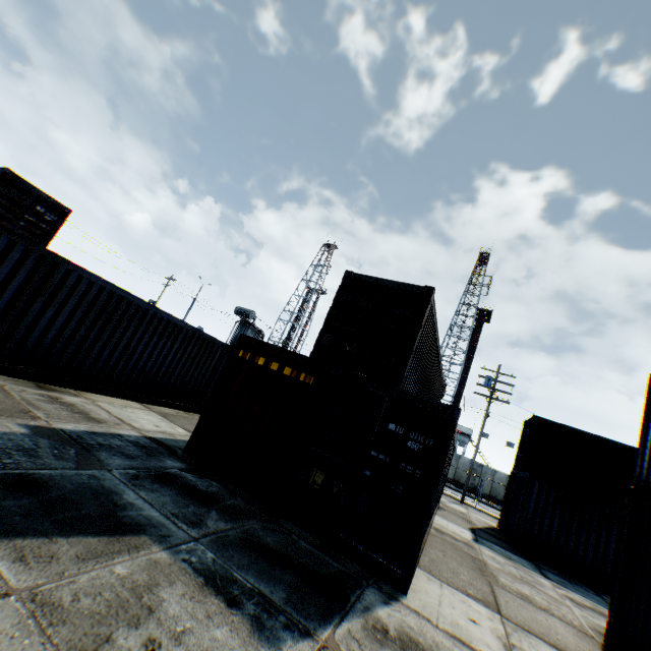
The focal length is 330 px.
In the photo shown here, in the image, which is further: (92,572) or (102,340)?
(102,340)

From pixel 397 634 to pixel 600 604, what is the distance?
10557mm

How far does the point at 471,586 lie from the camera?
6.64 metres

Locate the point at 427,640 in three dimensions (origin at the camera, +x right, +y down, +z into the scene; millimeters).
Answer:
(1273, 3922, 4055)

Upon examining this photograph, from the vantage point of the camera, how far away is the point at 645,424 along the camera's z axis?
771cm

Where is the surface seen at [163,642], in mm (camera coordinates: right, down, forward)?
(-1252, 2445, 2512)

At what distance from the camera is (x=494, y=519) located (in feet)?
67.8

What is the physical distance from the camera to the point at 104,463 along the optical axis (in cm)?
516

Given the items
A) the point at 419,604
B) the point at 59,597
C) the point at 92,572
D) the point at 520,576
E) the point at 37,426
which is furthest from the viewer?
the point at 520,576

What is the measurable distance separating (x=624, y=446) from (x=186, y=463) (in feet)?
62.5

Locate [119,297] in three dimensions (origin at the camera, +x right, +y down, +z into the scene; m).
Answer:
(-5.90, -0.80, 9.32)

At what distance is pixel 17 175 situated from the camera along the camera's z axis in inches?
527

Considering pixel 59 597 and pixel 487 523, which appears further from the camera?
pixel 487 523

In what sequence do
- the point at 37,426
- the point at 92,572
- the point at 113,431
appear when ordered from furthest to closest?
the point at 113,431 > the point at 37,426 > the point at 92,572

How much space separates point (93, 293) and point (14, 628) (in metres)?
8.22

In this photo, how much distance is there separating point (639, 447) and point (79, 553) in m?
10.8

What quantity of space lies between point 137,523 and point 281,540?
218 cm

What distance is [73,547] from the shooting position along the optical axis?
3.10 m

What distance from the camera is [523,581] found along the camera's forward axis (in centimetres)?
873

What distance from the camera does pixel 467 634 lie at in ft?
15.2

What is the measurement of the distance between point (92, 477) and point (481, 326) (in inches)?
2074

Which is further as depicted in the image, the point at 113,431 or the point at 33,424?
the point at 113,431

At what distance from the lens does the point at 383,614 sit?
13.8ft
